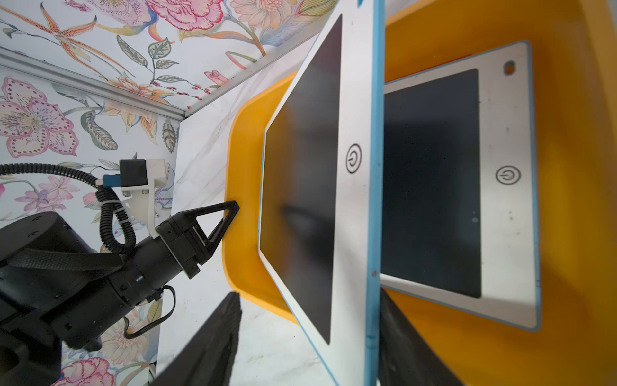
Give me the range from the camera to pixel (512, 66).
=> roughly 165 millimetres
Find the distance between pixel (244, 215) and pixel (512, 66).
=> roughly 306 millimetres
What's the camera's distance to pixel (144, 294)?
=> roughly 226 millimetres
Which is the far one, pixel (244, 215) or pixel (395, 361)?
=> pixel (244, 215)
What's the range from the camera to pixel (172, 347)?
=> roughly 558 millimetres
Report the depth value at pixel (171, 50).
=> roughly 449 millimetres
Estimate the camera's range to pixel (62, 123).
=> roughly 538 millimetres
